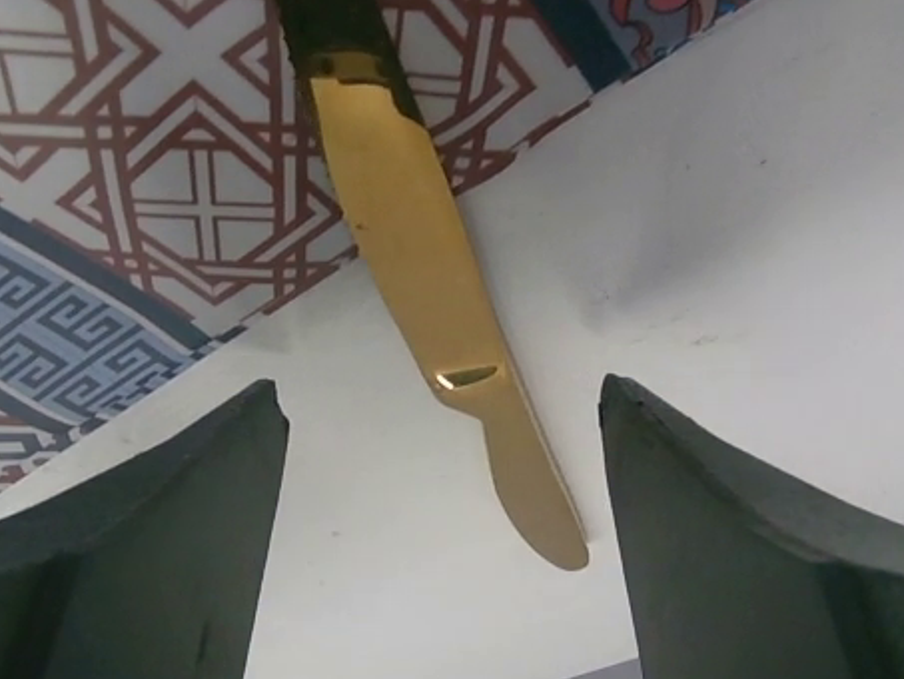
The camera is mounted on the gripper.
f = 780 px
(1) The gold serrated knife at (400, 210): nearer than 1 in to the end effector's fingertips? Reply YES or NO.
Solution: NO.
